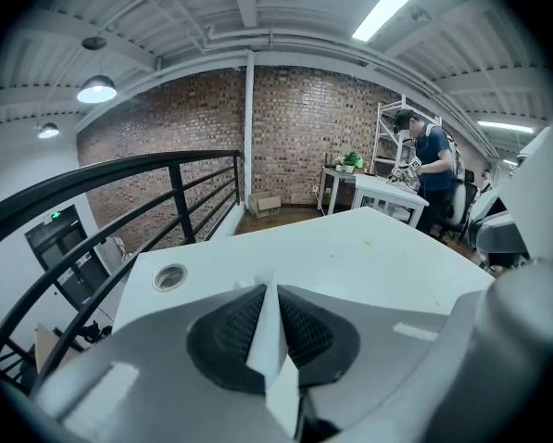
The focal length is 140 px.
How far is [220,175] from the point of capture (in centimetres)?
216.7

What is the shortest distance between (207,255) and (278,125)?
220.2 cm

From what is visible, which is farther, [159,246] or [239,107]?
[159,246]

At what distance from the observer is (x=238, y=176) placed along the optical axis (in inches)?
85.46

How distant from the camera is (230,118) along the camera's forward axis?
175.5 cm

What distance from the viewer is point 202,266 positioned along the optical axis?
23.0 centimetres

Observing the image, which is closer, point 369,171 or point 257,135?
point 257,135

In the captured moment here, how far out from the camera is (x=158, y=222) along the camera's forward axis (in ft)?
8.274

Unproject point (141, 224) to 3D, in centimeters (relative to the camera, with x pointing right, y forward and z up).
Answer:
(-323.7, 251.1, -10.4)

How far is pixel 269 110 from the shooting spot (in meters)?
1.738

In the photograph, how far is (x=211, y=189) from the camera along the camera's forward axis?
226.2cm

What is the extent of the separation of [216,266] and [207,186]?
2.389 metres

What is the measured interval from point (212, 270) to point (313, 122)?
2364 mm

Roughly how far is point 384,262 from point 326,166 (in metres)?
2.135

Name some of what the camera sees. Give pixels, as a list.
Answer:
- tissue (270, 340)

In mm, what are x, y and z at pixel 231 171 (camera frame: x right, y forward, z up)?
(-744, 2149, 821)

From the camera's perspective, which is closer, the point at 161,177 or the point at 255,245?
the point at 255,245

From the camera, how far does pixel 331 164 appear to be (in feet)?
6.984
